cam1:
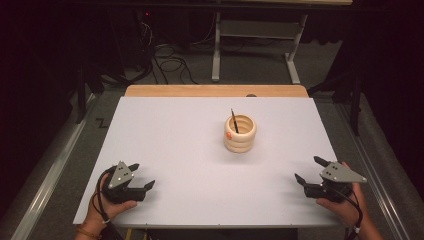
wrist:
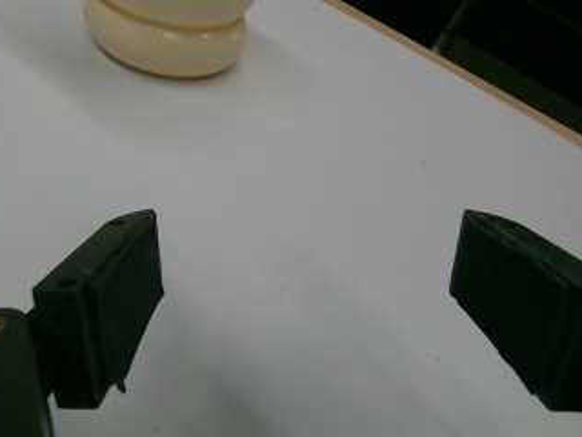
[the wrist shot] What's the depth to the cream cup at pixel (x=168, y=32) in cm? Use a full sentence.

Measured from the camera, the cream cup at pixel (x=168, y=32) is 21.8 centimetres away.

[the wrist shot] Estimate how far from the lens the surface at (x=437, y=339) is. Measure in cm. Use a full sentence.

Measured from the camera, the surface at (x=437, y=339) is 18.0 centimetres away.

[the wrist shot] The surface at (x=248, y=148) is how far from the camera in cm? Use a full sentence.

The surface at (x=248, y=148) appears at a camera distance of 22.3 centimetres.

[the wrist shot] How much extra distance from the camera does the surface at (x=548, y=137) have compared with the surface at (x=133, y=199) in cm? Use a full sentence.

The depth gap between the surface at (x=133, y=199) and the farther surface at (x=548, y=137) is 18.1 centimetres.

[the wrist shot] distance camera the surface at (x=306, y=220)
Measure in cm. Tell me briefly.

The camera depth at the surface at (x=306, y=220) is 20.1 centimetres.

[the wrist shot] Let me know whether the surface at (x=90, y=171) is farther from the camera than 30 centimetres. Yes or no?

no

